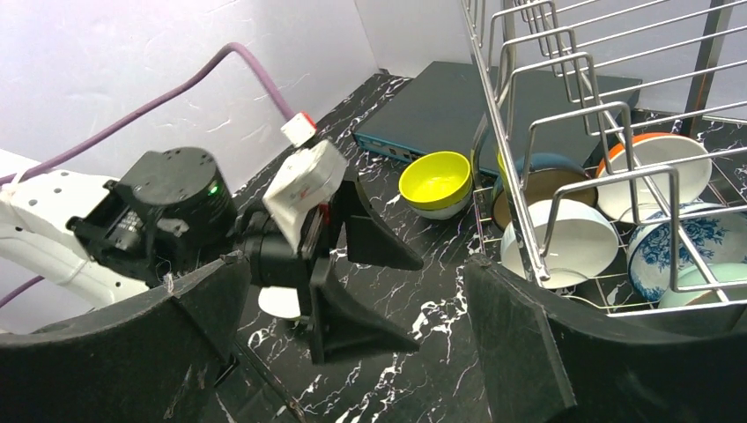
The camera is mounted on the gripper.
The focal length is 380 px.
Input: For alignment with the white bowl at [584, 244], what lateral step should the arm take in mm?
Output: From here, 240 millimetres to the right.
Input: Along the direction of approach, how far does the white bowl at [584, 244] lie ahead of the tips in mm?
Output: 157 millimetres from the fingertips.
